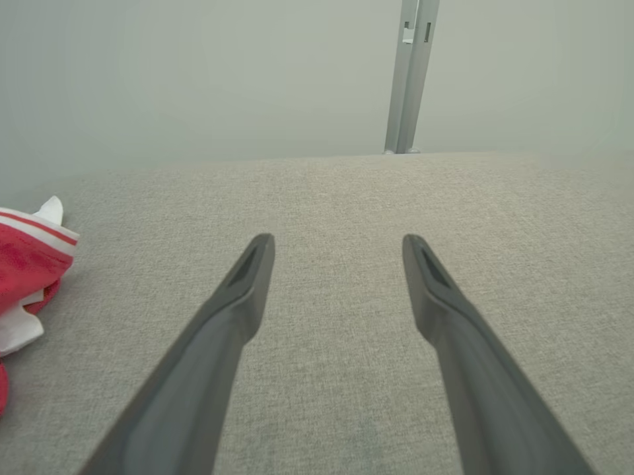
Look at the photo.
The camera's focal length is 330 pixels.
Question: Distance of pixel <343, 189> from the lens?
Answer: 334 millimetres

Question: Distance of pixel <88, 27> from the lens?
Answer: 524 millimetres

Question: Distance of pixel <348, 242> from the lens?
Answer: 263 millimetres

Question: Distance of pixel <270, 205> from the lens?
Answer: 308 millimetres

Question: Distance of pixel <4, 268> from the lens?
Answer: 174 millimetres

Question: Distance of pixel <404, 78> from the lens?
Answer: 652 millimetres

